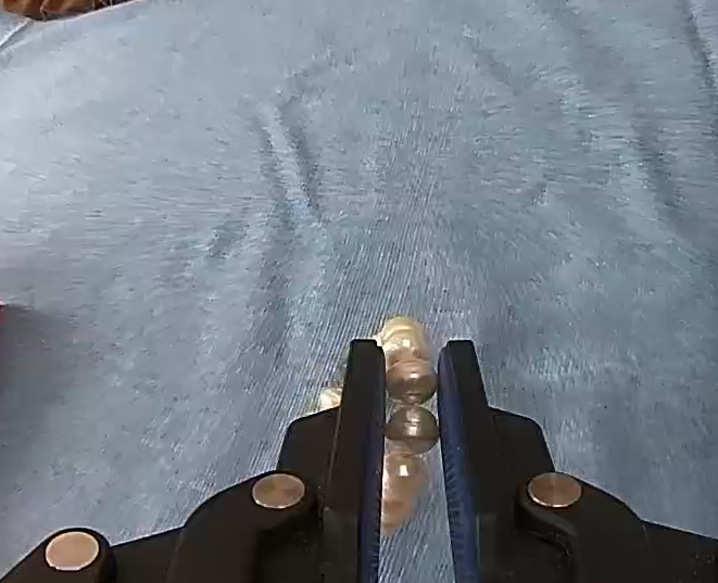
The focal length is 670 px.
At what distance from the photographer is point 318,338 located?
0.208 meters

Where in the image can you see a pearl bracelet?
(407, 418)

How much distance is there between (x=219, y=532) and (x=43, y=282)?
22.7 cm

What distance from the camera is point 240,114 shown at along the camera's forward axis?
0.290 m

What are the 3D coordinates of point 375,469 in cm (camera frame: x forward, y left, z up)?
(9.1, -0.2, -2.5)

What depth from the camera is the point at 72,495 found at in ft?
0.661

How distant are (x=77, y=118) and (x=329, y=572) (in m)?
0.333

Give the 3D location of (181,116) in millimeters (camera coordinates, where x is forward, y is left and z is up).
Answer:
(306, 86, 82)

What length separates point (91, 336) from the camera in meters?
0.240

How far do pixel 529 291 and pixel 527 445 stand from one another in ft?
0.336

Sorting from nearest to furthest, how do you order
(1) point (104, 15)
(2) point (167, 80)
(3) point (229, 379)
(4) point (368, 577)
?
(4) point (368, 577)
(3) point (229, 379)
(2) point (167, 80)
(1) point (104, 15)

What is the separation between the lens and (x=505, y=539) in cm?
7.8

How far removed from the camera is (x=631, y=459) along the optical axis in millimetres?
154

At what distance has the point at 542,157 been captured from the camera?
0.716 ft

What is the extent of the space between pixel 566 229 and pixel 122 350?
159 mm

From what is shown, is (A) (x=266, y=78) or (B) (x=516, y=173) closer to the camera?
(B) (x=516, y=173)

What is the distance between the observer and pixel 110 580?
71 mm

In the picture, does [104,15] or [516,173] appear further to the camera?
[104,15]
